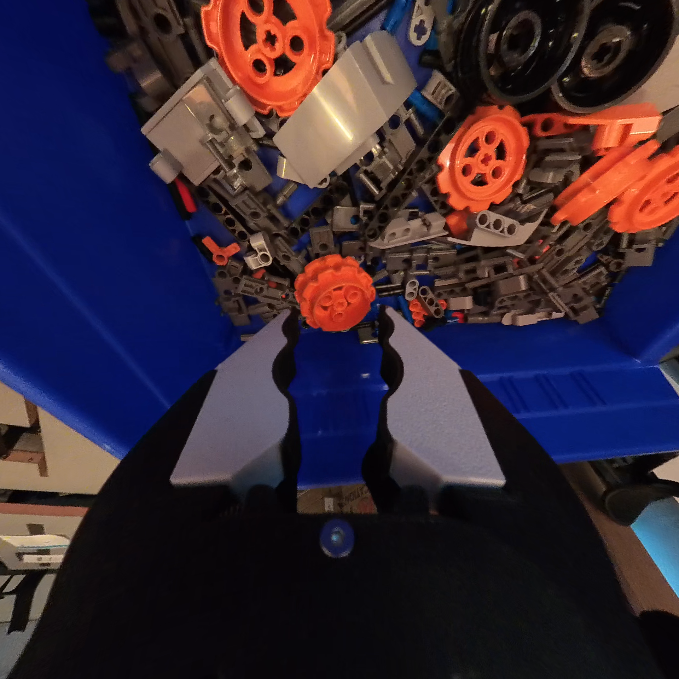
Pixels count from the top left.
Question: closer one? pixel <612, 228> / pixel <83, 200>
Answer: Looks like pixel <83, 200>.

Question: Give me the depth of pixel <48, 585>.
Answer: The depth is 3625 mm.

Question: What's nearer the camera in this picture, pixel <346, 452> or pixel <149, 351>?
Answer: Looks like pixel <149, 351>.

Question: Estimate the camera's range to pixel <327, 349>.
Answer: The camera is 196 mm from pixel <327, 349>.

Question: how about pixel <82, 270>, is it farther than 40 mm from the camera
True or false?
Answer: true

